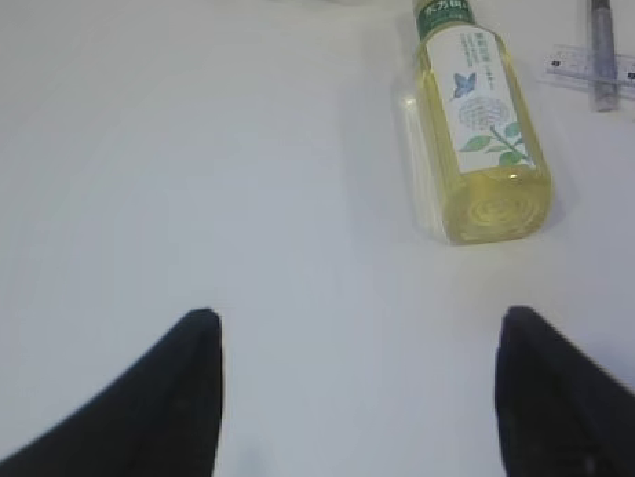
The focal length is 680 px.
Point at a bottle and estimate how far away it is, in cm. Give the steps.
Pixel: (485, 150)
Opposite edges: (422, 118), (523, 97)
Size in pixels = sqrt((523 - 422)**2 + (118 - 97)**2) = 103 px
Real size ~ 6.2 cm
Distance = focal length * real size / size in pixels = 680 * 6.2 / 103 = 40.9 cm
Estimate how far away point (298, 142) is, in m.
0.472
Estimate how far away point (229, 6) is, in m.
0.573
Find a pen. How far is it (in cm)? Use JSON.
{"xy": [601, 11], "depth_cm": 51.3}
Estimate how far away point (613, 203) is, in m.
0.420
